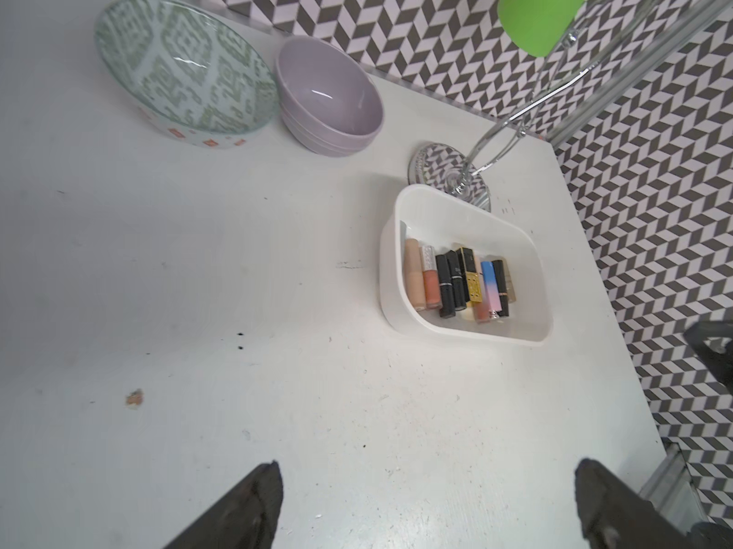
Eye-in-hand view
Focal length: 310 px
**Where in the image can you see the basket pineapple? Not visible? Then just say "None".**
None

**For pixel (632, 279) and pixel (322, 65), which is farther from the camera?**
Pixel (632, 279).

**Let me know the depth of pixel (108, 124).**
30.9 cm.

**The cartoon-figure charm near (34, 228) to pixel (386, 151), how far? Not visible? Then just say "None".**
None

